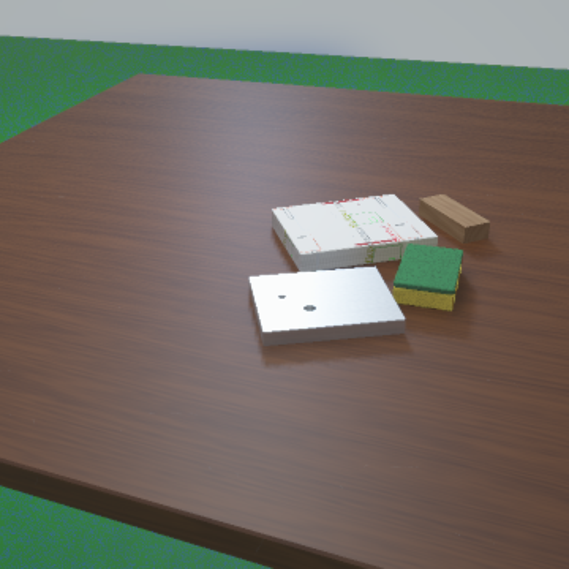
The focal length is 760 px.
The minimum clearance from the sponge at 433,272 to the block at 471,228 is 6.3 cm.
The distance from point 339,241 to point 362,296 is 10.6 cm.
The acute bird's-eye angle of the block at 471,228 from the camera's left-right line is 65 degrees.
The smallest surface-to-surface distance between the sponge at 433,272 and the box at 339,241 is 0.9 cm.
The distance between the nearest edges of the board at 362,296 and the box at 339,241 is 2.6 cm.
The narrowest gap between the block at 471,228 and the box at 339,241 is 2.6 cm.
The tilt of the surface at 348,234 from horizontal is 0 degrees.
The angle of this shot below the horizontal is 29 degrees.
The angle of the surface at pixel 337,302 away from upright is 90 degrees.
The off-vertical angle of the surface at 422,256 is 90 degrees.
